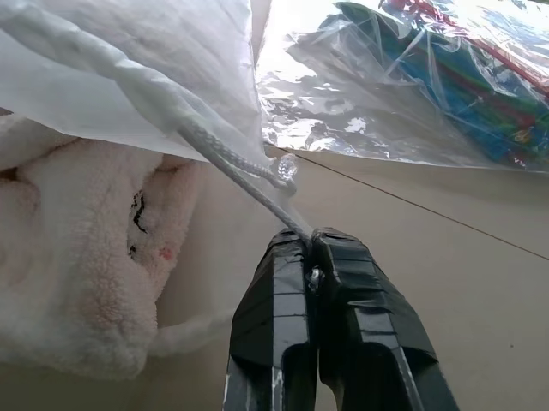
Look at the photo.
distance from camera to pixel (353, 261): 7.2 centimetres
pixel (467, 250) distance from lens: 18.6 centimetres
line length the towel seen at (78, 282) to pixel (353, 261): 6.6 centimetres
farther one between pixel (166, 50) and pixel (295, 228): pixel (166, 50)
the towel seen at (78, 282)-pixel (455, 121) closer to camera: the towel seen at (78, 282)
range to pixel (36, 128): 9.8 centimetres
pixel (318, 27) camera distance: 27.2 centimetres
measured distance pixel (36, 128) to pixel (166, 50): 4.6 centimetres
